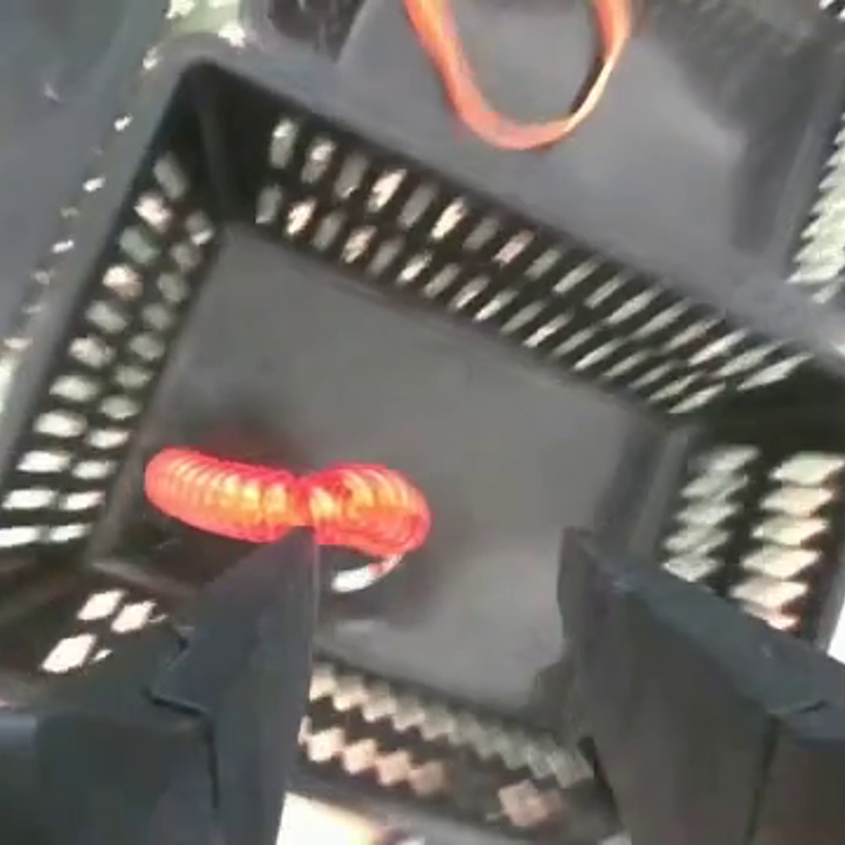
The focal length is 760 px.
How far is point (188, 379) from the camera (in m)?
0.174
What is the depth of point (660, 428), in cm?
19.7
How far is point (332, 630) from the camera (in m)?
0.179
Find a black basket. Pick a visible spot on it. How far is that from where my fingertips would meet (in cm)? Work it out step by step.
Where the fingertips would meet: pixel (455, 556), depth ≈ 10.9 cm
Black basket: pixel (322, 308), depth ≈ 18.0 cm
Forward = object depth − fingertip depth = 18.0 − 10.9 = 7.1 cm
Right of the fingertips ≈ -2.4 cm
Down from the fingertips ≈ -4.6 cm
Distance = √(forward² + right² + down²) = √(7.1² + (-2.4)² + (-4.6)²) = 8.8 cm
